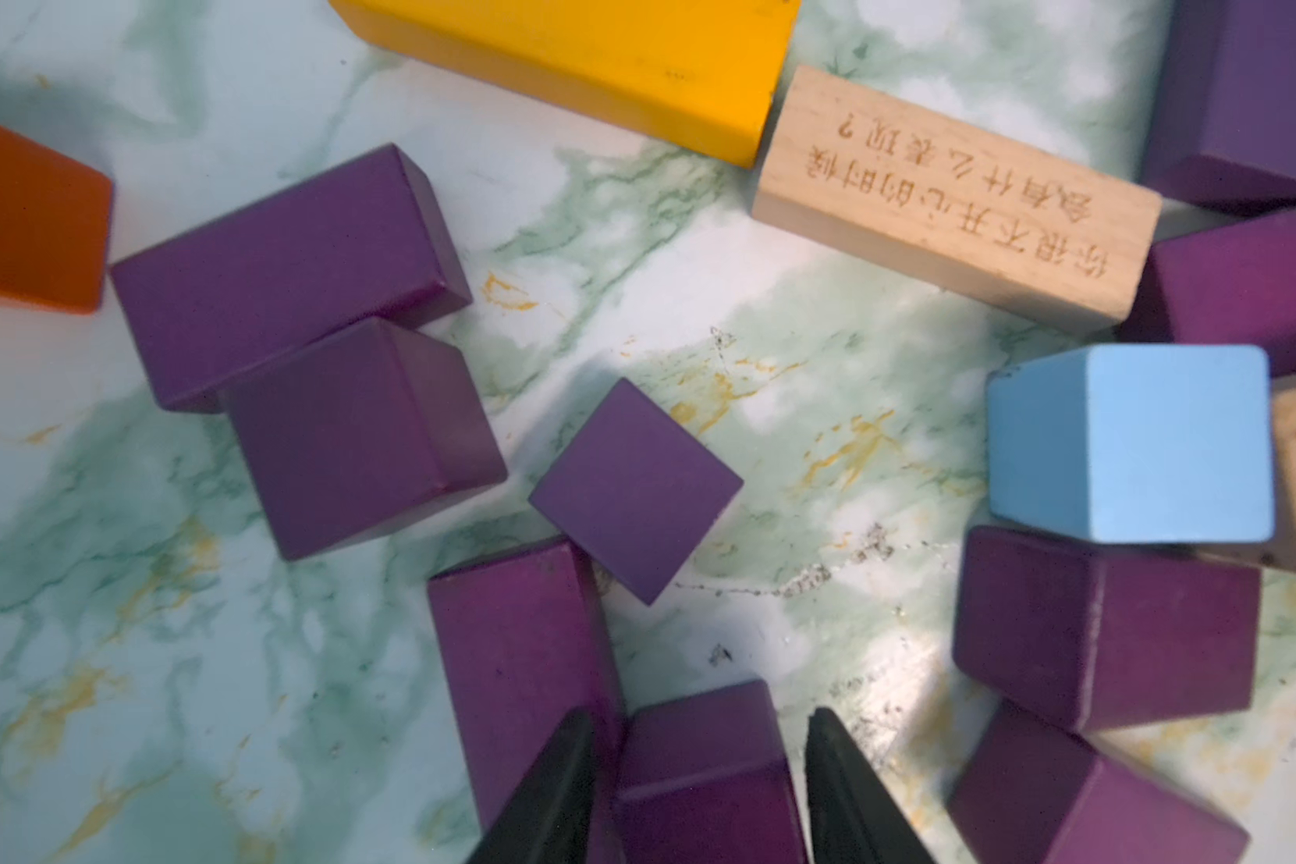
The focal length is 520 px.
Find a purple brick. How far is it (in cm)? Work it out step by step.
Pixel: (705, 820)
Opposite edges: (620, 838), (796, 805)
Apparent size = √((796 - 620)² + (838 - 805)²) = 179 px
True size ≈ 2.8 cm
Depth = focal length · true size / apparent size = 520 · 2.8 / 179 = 8.1 cm
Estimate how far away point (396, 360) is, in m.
0.088
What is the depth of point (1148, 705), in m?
0.097
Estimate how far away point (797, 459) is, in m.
0.115
